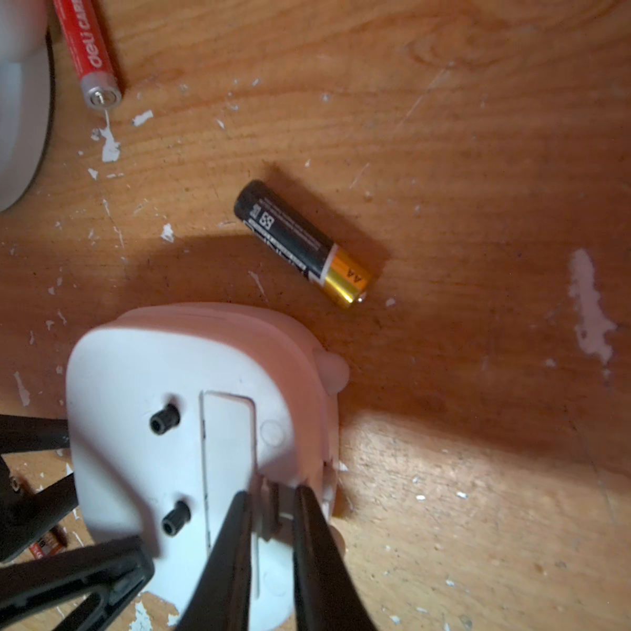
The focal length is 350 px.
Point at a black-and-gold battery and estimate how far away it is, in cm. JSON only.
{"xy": [291, 235], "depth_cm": 10.8}
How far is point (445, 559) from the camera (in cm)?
11.8
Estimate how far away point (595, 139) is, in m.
0.087
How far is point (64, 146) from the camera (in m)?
0.160
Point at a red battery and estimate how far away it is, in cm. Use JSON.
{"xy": [81, 27], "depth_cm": 13.1}
